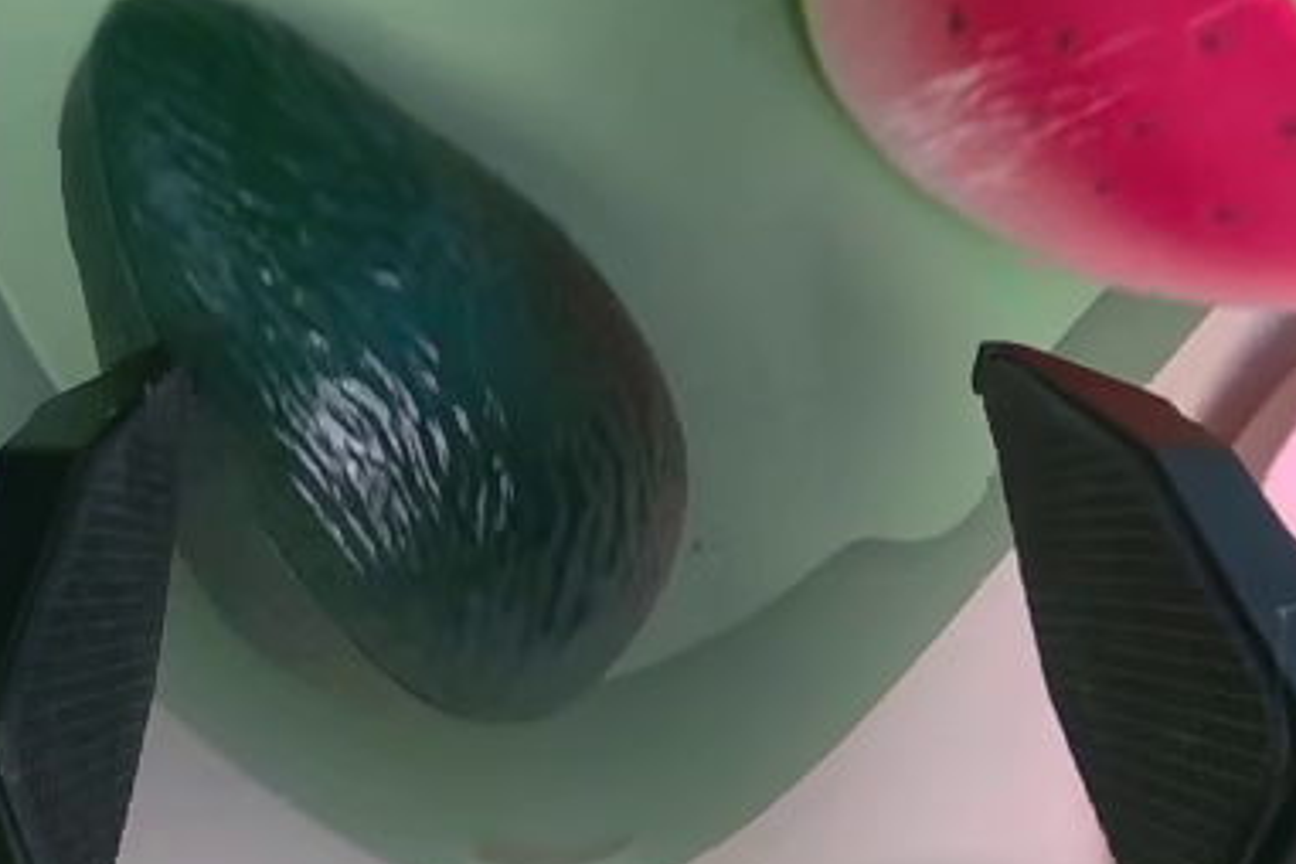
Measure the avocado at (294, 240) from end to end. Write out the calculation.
Real span ≈ 9.4 cm
Endpoints: (116, 5), (614, 661)
Span in pixels = √((614 - 116)² + (661 - 5)²) = 824 px
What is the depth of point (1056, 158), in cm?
19.0
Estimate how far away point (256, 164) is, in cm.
13.3
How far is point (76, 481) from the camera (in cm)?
9.7
